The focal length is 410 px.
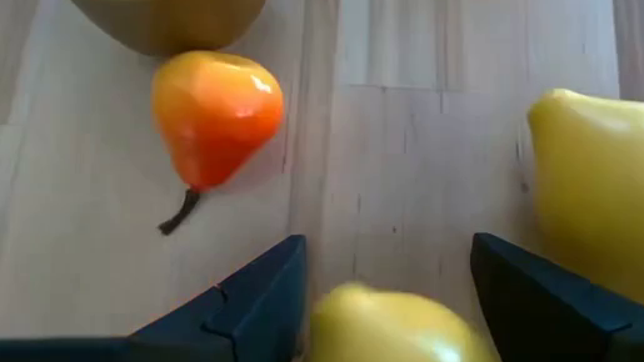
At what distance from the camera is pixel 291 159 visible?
0.116 m

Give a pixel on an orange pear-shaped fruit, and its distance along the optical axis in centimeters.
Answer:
(216, 111), 9.5 centimeters

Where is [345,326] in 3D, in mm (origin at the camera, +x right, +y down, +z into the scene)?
(5, 27, 76)

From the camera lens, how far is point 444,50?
120 millimetres

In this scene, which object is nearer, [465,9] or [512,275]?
[512,275]

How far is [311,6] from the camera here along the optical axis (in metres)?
0.126

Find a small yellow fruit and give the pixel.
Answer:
[363, 316]

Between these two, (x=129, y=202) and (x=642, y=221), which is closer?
(x=642, y=221)

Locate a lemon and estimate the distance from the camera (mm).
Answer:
(638,204), 74 mm

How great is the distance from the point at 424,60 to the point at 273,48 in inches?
1.80

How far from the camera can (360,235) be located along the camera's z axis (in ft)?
0.362

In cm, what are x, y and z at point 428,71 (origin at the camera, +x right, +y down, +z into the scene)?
(3.2, -3.3, 11.9)

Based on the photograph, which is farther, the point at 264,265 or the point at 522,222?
the point at 522,222

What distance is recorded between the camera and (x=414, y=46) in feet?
0.397

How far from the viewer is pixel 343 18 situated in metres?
0.124

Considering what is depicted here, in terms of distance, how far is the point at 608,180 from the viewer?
0.252 ft

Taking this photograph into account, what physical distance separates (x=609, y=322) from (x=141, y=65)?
0.429 feet

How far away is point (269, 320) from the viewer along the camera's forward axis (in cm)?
7.5

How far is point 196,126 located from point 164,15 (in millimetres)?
27

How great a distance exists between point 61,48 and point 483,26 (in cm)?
12.8
